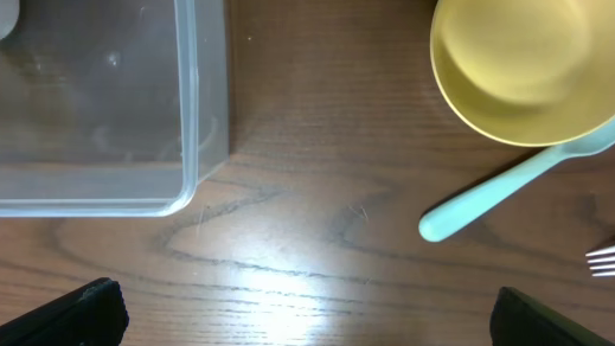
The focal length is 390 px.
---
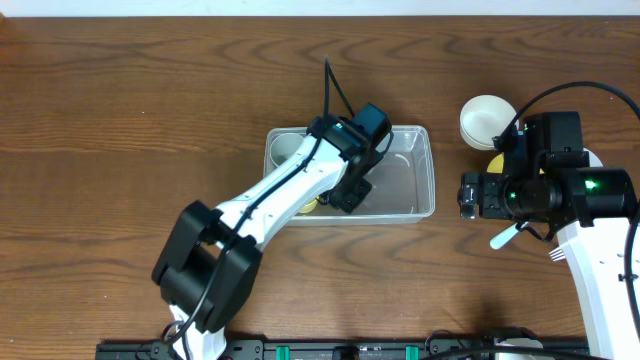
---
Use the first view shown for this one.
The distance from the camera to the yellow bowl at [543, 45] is 24.7 cm.
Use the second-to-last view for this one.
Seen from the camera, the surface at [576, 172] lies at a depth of 26.1 cm.
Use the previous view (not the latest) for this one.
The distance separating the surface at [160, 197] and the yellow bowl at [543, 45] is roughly 28.7 cm.
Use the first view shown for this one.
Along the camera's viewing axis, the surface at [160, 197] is 29.5 cm out.
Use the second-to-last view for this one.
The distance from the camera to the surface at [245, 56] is 27.0 cm.
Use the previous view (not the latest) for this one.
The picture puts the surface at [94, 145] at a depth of 29.2 cm.
